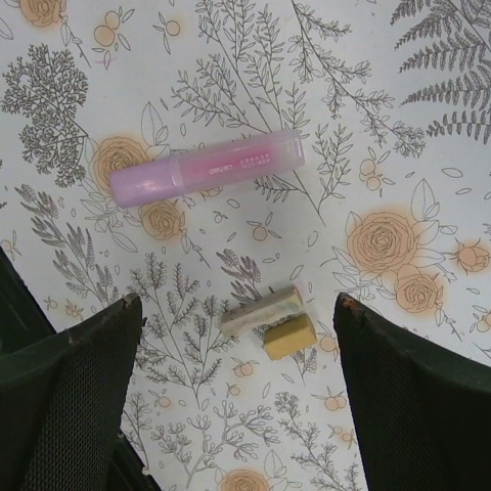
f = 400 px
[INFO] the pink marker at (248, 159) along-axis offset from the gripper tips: 108mm.
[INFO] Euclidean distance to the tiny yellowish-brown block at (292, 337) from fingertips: 114mm.
